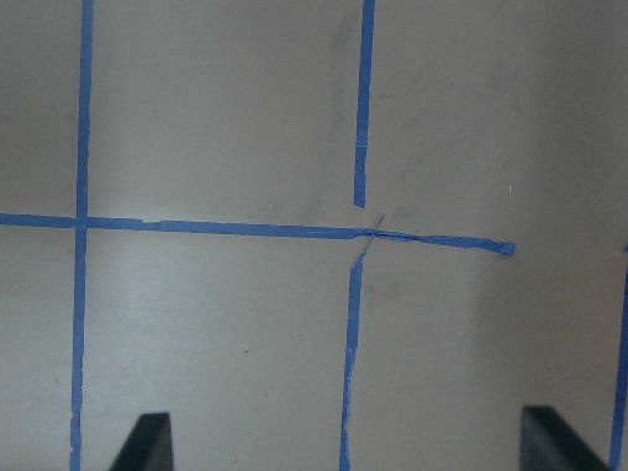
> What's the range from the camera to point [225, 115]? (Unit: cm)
Depth: 49.0 cm.
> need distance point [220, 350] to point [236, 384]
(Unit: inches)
They're about 1.3 in apart.
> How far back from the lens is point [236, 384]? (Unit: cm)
It's 51.2 cm away.
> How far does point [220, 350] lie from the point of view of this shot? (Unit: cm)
It's 51.0 cm away.
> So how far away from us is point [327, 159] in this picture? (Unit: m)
Point [327, 159] sits about 0.493 m away.
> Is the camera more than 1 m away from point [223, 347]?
No.
